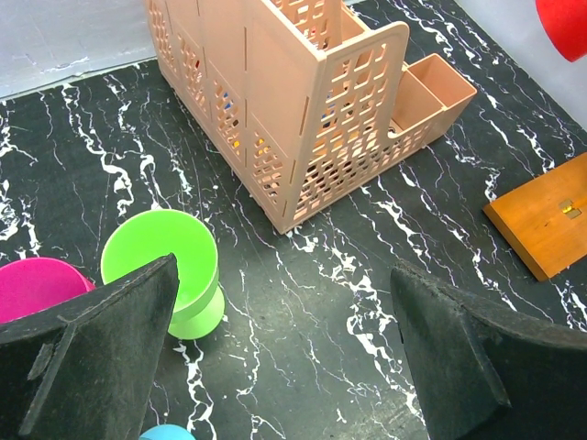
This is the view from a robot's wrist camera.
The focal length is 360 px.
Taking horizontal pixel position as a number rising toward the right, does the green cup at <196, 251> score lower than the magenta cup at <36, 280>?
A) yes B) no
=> B)
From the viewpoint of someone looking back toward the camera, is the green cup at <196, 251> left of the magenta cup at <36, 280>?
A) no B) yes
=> B)
